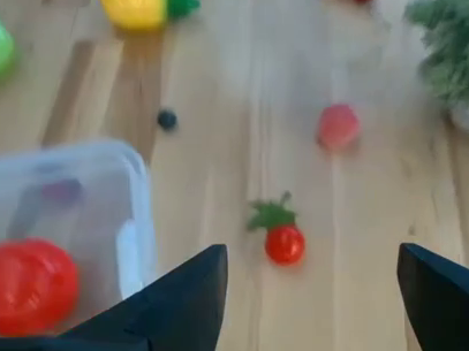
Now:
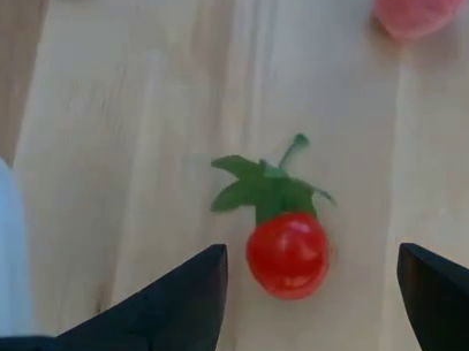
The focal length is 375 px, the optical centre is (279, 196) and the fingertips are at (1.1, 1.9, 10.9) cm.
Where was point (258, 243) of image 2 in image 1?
[271, 240]
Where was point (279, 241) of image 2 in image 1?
[281, 236]
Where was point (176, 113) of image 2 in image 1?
[224, 188]
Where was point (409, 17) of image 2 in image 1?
[334, 136]
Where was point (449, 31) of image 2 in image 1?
[356, 141]
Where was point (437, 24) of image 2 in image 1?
[346, 139]
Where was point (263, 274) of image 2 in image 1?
[273, 255]
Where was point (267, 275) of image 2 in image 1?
[275, 255]
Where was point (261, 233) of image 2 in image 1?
[271, 235]
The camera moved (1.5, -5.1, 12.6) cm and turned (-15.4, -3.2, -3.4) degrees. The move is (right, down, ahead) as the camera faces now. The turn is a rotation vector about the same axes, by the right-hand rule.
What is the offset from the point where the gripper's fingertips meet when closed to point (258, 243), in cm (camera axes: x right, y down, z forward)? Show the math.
In image 1: (271, 240)
Lens distortion: small
With the camera's turn undone = (271, 240) rotated by (15.4, 3.2, 3.4) degrees = (292, 139)
Shift in y = 139 - 243 = -104 px
Pixels from centre = 139 - 196 = -57 px
Depth = (focal length · move down - pixels from centre · move ahead) / shift = (375 · (-5.1) - (-57) · 12.6) / (-104) = (-1912.5 - (-718.2)) / (-104) = -1194.3 / (-104) = 11.5 cm
Right of the camera = (x - centre x) · depth / focal length = (258 - 279) · 11.5 / 375 = -0.6 cm
Down from the camera = (y - centre y) · depth / focal length = (243 - 196) · 11.5 / 375 = 1.4 cm
Offset = (right, down, depth) - fingertips = (-0.6, 1.4, 11.5) - (1.1, 1.9, 10.9) = (-1.7, -0.5, 0.6) cm
Is that point where the fingertips would close? maybe
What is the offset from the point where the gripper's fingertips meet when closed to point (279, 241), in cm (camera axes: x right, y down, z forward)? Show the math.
In image 1: (281, 236)
Lens distortion: small
With the camera's turn undone = (281, 236) rotated by (15.4, 3.2, 3.4) degrees = (303, 135)
Shift in y = 135 - 241 = -106 px
Pixels from centre = 135 - 196 = -61 px
Depth = (focal length · move down - pixels from centre · move ahead) / shift = (375 · (-5.1) - (-61) · 12.6) / (-106) = (-1912.5 - (-768.6)) / (-106) = -1143.9 / (-106) = 10.8 cm
Right of the camera = (x - centre x) · depth / focal length = (279 - 279) · 10.8 / 375 = 0.0 cm
Down from the camera = (y - centre y) · depth / focal length = (241 - 196) · 10.8 / 375 = 1.3 cm
Offset = (right, down, depth) - fingertips = (0.0, 1.3, 10.8) - (1.1, 1.9, 10.9) = (-1.1, -0.6, -0.1) cm
Is that point where the fingertips would close? yes
